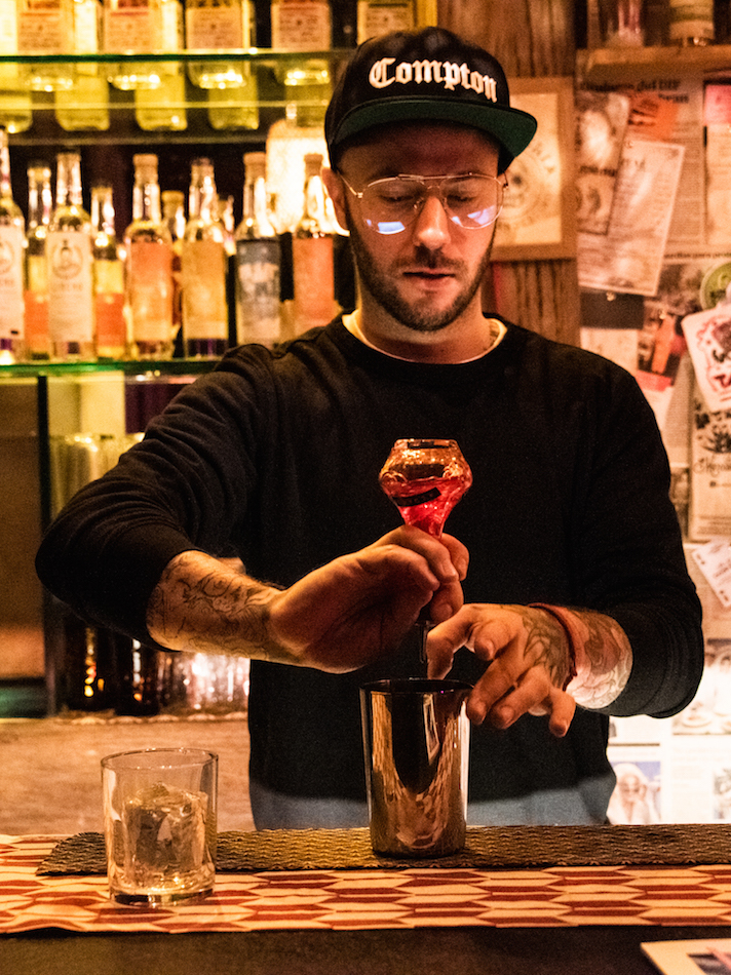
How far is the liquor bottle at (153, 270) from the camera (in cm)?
213.5
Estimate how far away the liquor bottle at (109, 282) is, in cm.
216.6
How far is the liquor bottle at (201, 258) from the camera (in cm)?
212.7
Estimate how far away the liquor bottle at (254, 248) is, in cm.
211.5
